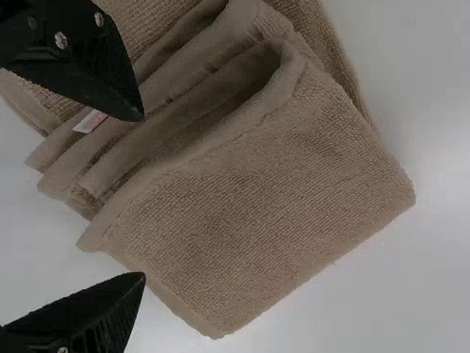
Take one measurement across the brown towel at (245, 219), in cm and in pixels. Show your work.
True size ≈ 18.2 cm
Edge pixels: (170, 306), (350, 99)
Size in the image = sqrt((350 - 170)^2 + (306 - 99)^2) = 274 px
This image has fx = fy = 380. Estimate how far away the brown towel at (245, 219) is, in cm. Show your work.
Depth = focal length * true size / size in the image = 380 * 18.2 / 274 = 25.2 cm
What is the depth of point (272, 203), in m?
0.246
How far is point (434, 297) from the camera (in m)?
0.363
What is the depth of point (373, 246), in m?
0.321
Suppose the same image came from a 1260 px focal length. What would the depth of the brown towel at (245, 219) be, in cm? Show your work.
Depth = focal length * true size / size in the image = 1260 * 18.2 / 274 = 83.7 cm
